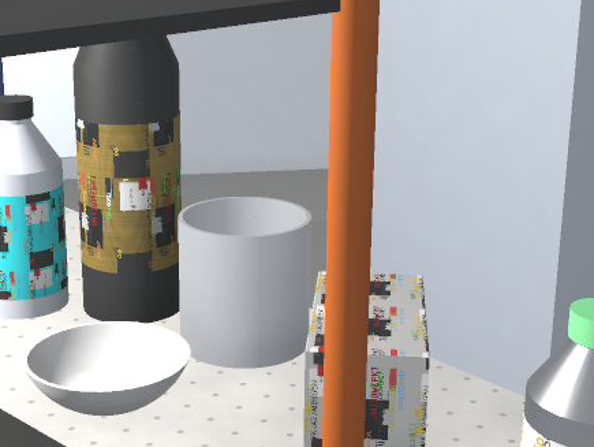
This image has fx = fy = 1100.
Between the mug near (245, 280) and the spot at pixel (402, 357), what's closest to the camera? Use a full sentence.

The nearer to the camera, of the mug near (245, 280) and the spot at pixel (402, 357), is the spot at pixel (402, 357).

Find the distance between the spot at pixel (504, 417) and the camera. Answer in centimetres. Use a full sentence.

Seen from the camera, the spot at pixel (504, 417) lies at a depth of 68.6 centimetres.

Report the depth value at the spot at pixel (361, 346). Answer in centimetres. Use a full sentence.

Seen from the camera, the spot at pixel (361, 346) lies at a depth of 45.6 centimetres.

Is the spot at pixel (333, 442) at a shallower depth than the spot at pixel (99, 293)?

Yes.

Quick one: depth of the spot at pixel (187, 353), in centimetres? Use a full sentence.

The camera sees the spot at pixel (187, 353) at a depth of 69.5 centimetres.

